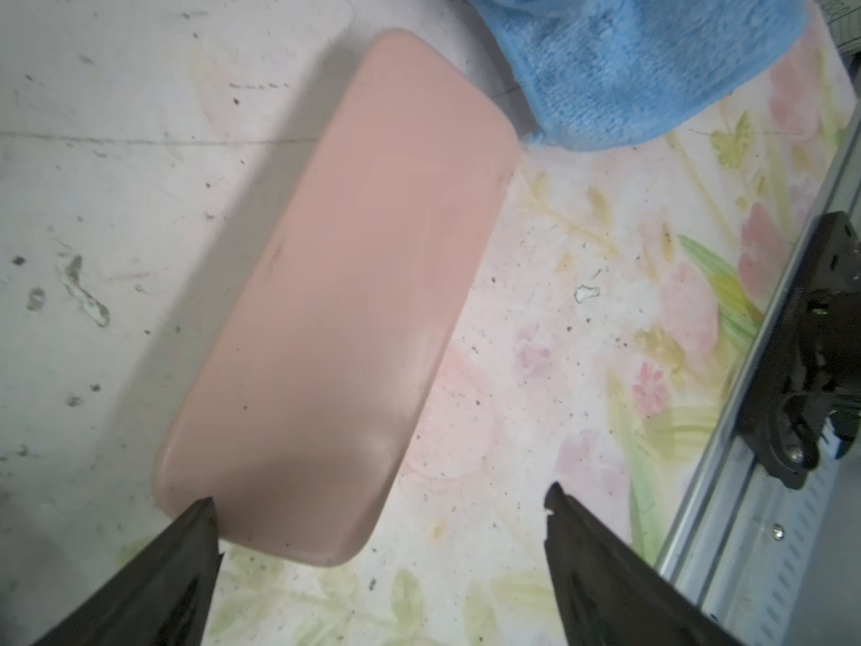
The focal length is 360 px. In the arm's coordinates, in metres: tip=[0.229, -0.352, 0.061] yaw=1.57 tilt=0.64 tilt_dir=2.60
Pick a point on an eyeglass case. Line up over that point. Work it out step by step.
Eyeglass case: pixel (344, 302)
Where the gripper would land: (364, 494)
Gap right in the image: about -0.007 m
Gap up in the image: about 0.056 m
Image right, in the arm's axes = (cos(yaw), sin(yaw)) = (cos(1.57), sin(1.57)) = (0.001, 1.000)
Image up, in the arm's axes = (-sin(yaw), cos(yaw)) = (-1.000, 0.001)
Move = gap right * image right + gap up * image up = -0.007 * (0.001, 1.000) + 0.056 * (-1.000, 0.001) = (-0.056, -0.007) m
Goal = tip + move = (0.229, -0.352) + (-0.056, -0.007) = (0.173, -0.359) m
Length of the move = sqrt((-0.056)^2 + (-0.007)^2) = 0.056 m
Already lined up (within 0.02 m)? 0.056 >= 0.02, so no
